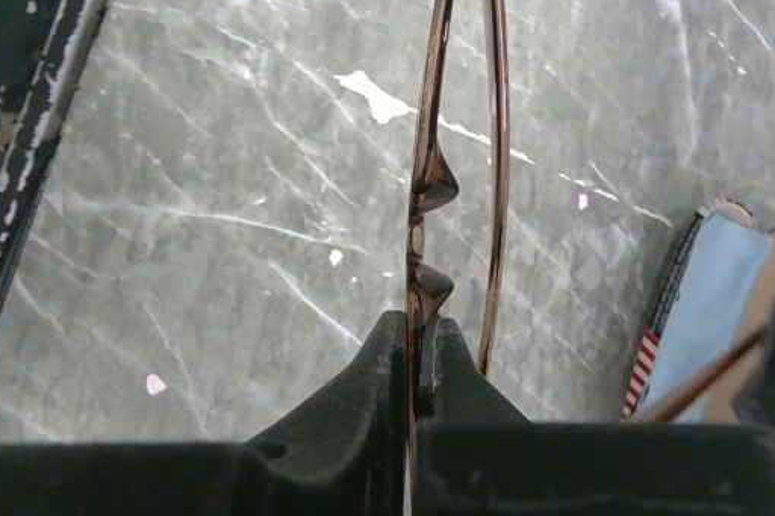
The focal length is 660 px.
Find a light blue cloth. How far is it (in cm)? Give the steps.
Pixel: (728, 253)
Edges: (670, 391), (741, 226)
Apparent span = sqrt((741 - 670)^2 + (391 - 226)^2) = 180 px
Actual span: about 10.8 cm
Distance = focal length * actual span / apparent span = 660 * 10.8 / 180 = 39.6 cm
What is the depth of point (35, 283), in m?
0.296
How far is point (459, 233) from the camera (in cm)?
35.5
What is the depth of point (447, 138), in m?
0.344
